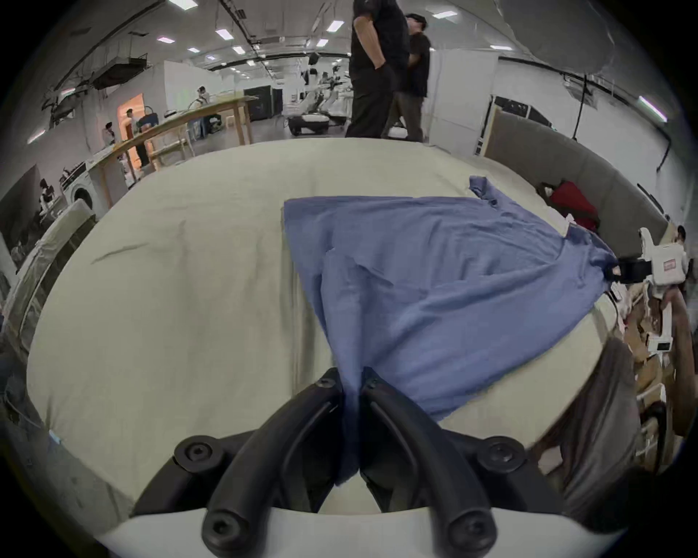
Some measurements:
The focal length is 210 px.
Find how much deeper the spot at pixel column 464, row 127 is than the spot at pixel column 263, row 413 in this image. (in centimetres) -> Depth difference is 190 centimeters.
Tell me how far into the scene the spot at pixel column 383, row 230 sits, measured from the camera. (in centimetres) -> I'd say 28 centimeters.
The spot at pixel column 404, row 132 is how far from the camera? (in centimetres) -> 202 centimeters from the camera.
Seen from the camera, which is farther off, the spot at pixel column 325, row 141 or the spot at pixel column 226, row 260? -> That's the spot at pixel column 325, row 141.
How far is the spot at pixel column 360, row 250 from where the picture was taken? (in centimetres) -> I'd estimate 25 centimeters.
Next, the distance between the spot at pixel column 404, row 132 and the spot at pixel column 383, row 230. (in centimetres) -> 250 centimeters or so.
How long would a straight line from the spot at pixel column 325, row 141 to the spot at pixel column 464, row 127 be? (in centimetres) -> About 258 centimeters, straight-line.
